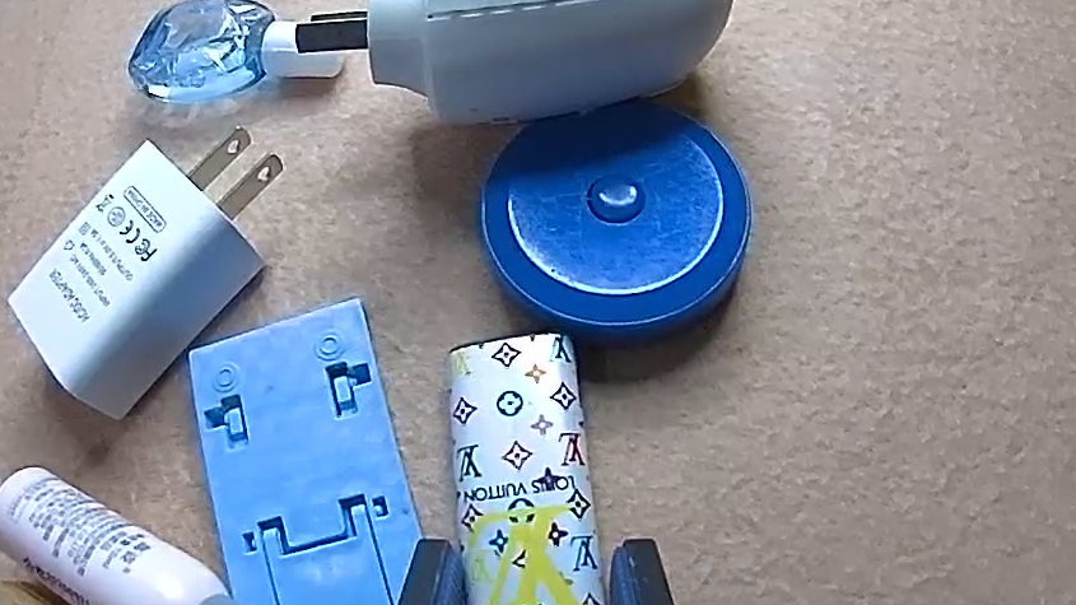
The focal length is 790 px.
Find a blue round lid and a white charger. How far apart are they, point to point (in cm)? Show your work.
Blue round lid: pixel (610, 215), depth ≈ 14.1 cm
White charger: pixel (150, 261), depth ≈ 13.7 cm
Offset across the image ≈ 8.7 cm
Depth offset = 14.1 - 13.7 = 0.4 cm
Straight-line distance = √(offset across the image² + depth offset²) = √(8.7² + 0.4²) = 8.7 cm
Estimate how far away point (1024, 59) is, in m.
0.160
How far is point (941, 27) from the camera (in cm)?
16.5
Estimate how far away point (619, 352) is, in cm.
14.5
